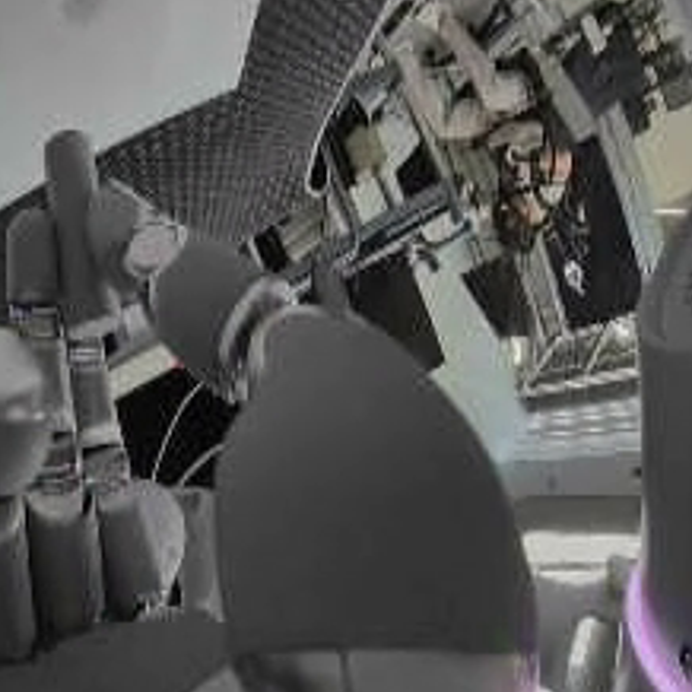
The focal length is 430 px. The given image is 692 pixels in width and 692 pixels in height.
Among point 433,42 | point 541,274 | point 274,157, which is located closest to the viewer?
point 274,157

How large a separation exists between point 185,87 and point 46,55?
90 mm

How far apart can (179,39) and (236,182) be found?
0.721ft

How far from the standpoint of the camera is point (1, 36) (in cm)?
9.0

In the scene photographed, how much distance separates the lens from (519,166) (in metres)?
2.585

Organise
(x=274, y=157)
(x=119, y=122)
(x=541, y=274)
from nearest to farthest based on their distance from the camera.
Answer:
(x=119, y=122) → (x=274, y=157) → (x=541, y=274)

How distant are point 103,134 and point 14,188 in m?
0.053

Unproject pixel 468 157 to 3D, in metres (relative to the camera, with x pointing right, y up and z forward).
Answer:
(0.784, 0.890, 2.578)

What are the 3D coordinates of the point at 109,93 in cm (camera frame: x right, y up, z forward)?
(-9.8, 9.4, 15.8)

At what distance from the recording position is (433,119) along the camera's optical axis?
2261 millimetres

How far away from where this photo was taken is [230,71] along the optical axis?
21.1cm

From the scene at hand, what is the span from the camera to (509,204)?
2612 millimetres

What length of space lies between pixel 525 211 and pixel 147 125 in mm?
2733

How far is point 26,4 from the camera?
8.9 cm

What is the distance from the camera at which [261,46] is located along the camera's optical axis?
214 mm

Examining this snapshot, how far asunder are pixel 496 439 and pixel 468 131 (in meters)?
2.094

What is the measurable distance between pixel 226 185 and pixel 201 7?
0.716 ft

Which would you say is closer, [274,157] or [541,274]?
[274,157]

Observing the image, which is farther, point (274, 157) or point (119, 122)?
point (274, 157)

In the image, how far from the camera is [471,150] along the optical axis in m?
2.579

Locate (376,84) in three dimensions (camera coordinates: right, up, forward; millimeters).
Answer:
(120, 588, 1177)

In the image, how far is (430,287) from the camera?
3.383m
